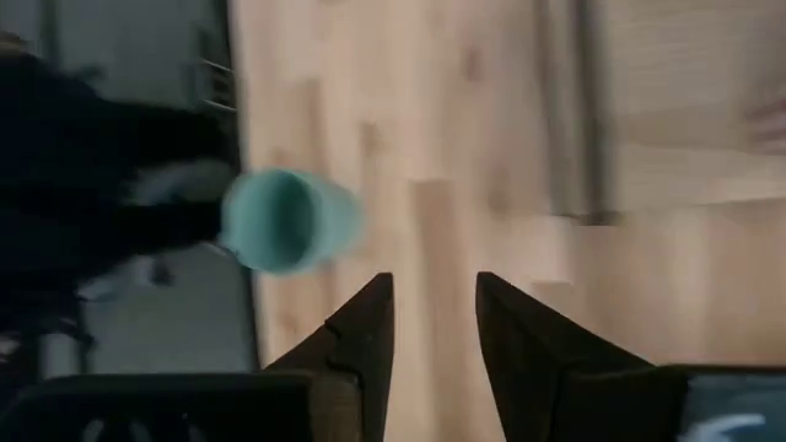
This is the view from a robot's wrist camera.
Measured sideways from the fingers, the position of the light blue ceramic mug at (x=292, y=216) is 11.6 centimetres to the left.
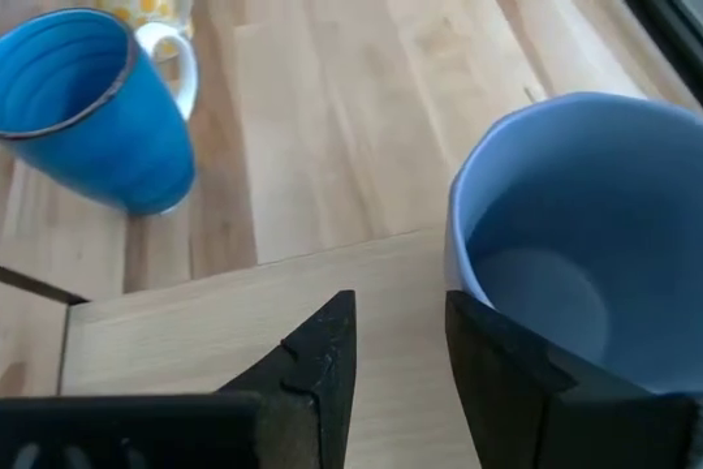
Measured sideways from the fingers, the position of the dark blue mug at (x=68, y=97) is 19.6 centimetres to the left.
